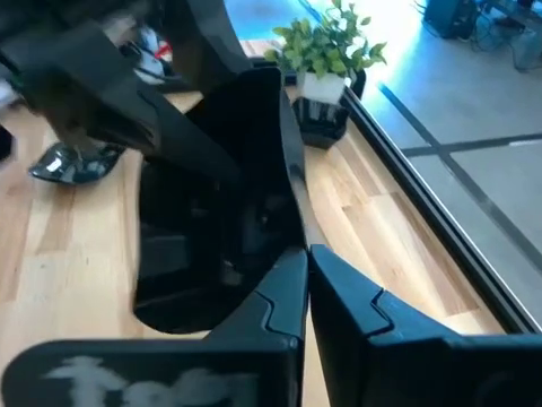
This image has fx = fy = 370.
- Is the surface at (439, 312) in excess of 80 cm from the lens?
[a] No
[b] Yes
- a
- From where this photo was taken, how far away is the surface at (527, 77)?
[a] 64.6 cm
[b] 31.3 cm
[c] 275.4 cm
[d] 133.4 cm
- c
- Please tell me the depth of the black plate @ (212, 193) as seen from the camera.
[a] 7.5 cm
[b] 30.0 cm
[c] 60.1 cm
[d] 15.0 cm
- d
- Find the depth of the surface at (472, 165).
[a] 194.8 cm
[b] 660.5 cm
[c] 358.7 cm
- a
